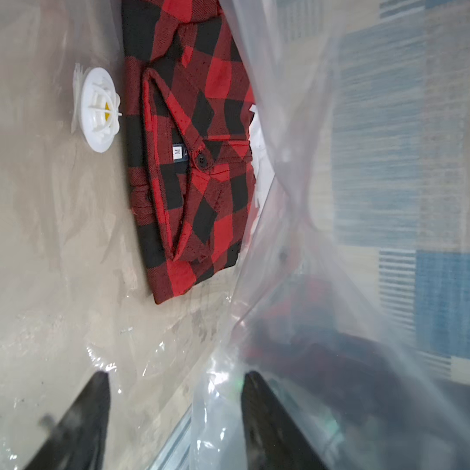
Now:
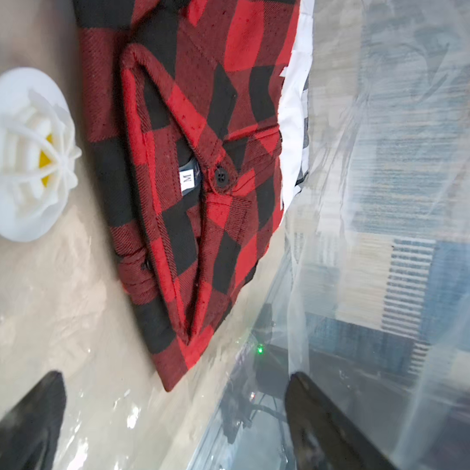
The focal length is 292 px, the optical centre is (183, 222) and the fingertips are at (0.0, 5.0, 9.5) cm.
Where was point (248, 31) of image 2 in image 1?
[220, 76]
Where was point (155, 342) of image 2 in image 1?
[150, 259]
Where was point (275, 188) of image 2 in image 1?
[248, 186]
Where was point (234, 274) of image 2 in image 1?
[213, 236]
